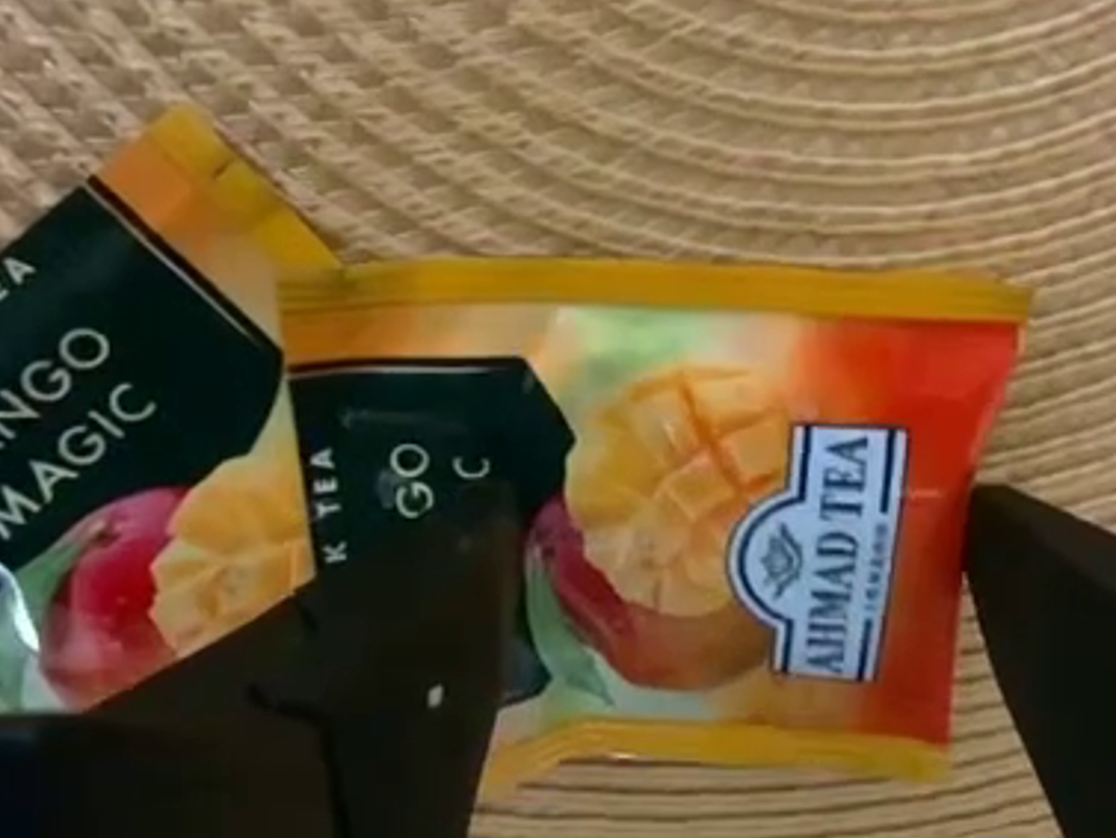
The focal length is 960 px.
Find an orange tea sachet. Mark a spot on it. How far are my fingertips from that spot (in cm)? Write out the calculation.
Where the fingertips would meet: pixel (751, 524), depth: about 11.0 cm
Orange tea sachet: pixel (729, 416), depth: about 10.4 cm
Ahead = object depth - fingertip depth = 10.4 - 11.0 = -0.6 cm
Right of the fingertips: about -0.3 cm
Down from the fingertips: about -1.3 cm
Total distance = sqrt(ahead^2 + right^2 + down^2) = sqrt((-0.6)^2 + (-0.3)^2 + (-1.3)^2) = 1.5 cm
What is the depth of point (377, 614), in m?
0.071
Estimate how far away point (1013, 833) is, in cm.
14.9
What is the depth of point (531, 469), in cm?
10.3
